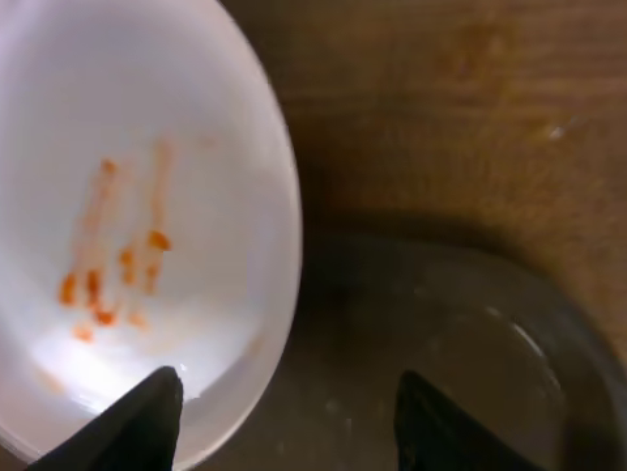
Taking depth into account, the plate near (94, 224) and the tray near (485, 353) are 14.2 centimeters apart.
Behind the tray near (485, 353), at a greater camera distance, sits the plate near (94, 224), by 2.2 centimeters.
The surface at (384, 232) appears at a camera distance of 14.4 centimeters.
The surface at (363, 389) and the surface at (366, 308) are 2.6 centimeters apart.
The distance between the lens and the surface at (363, 389) is 14.1 centimeters.
Measured from the camera, the surface at (366, 308) is 14.3 centimeters away.
Seen from the camera, the surface at (267, 234) lies at a depth of 13.8 centimeters.
